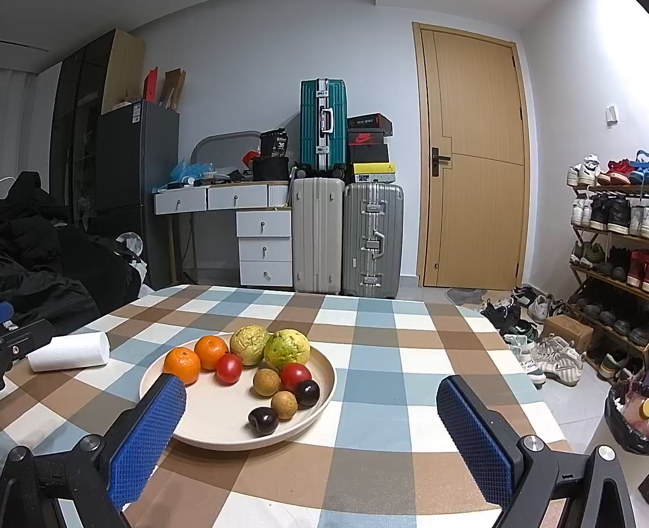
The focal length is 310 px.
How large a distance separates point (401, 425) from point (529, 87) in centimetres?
330.5

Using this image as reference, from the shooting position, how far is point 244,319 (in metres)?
0.51

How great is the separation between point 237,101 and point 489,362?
2.86 meters

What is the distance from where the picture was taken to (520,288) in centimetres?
227.0

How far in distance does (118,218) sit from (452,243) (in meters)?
2.87

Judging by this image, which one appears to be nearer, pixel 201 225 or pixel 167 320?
pixel 167 320

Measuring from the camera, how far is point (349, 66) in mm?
2354

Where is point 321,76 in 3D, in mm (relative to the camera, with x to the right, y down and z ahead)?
(-7, -1697, 2391)

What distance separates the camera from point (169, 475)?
0.18m

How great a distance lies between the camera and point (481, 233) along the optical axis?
99.88 inches

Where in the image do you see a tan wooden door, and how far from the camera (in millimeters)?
[476,164], 2422 millimeters

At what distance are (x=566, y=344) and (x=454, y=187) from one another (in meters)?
1.70

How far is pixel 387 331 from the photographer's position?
476 millimetres

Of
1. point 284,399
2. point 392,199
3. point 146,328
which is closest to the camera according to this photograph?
point 284,399

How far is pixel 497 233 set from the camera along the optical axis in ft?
8.22

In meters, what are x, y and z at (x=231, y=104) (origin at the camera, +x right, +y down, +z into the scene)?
(-0.831, -1.499, 2.473)

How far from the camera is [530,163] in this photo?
227.7 centimetres

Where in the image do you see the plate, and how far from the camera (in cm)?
[208,427], 23.9 cm

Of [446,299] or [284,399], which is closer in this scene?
[284,399]
